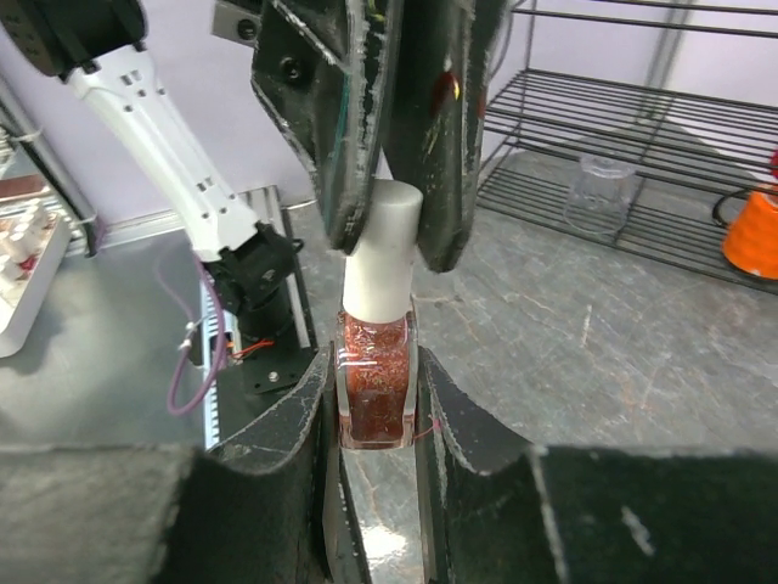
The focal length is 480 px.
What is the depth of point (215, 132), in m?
0.722
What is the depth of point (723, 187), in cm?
69.0
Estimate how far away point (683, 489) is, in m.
0.033
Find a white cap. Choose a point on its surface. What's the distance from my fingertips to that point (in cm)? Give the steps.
Where the fingertips would meet: pixel (380, 359), depth ≈ 14.9 cm
White cap: pixel (379, 268), depth ≈ 10.4 cm
Ahead = object depth - fingertip depth = 10.4 - 14.9 = -4.5 cm
Right of the fingertips ≈ 0.0 cm
Down from the fingertips ≈ -2.6 cm
Straight-line distance = √(ahead² + right² + down²) = √((-4.5)² + 0.0² + (-2.6)²) = 5.2 cm
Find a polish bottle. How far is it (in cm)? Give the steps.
Pixel: (377, 359)
Edges: (339, 314), (414, 315)
Size in pixels = √((414 - 339)² + (315 - 314)²) = 75 px
Actual size ≈ 1.9 cm
Depth = focal length · actual size / size in pixels = 480 · 1.9 / 75 = 12.2 cm
